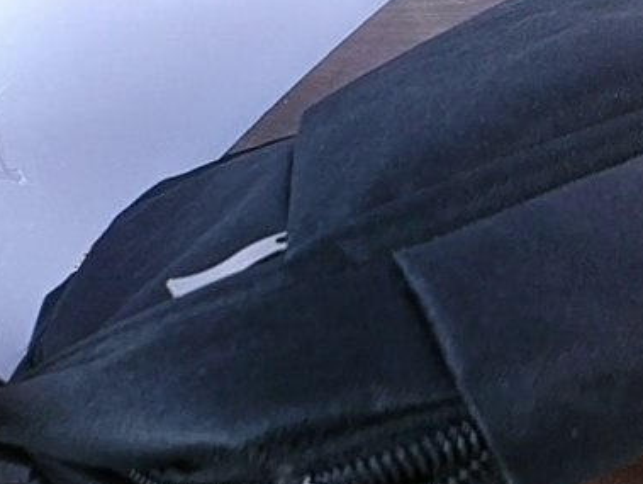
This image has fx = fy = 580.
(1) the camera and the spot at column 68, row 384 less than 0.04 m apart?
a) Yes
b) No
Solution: b
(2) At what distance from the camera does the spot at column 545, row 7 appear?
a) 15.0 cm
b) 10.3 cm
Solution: a
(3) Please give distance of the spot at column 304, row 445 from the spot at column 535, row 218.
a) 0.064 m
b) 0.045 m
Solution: b
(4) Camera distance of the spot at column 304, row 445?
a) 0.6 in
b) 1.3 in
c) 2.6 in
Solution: c
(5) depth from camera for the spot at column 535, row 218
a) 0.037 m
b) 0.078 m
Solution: b
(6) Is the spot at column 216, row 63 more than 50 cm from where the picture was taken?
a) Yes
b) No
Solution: a
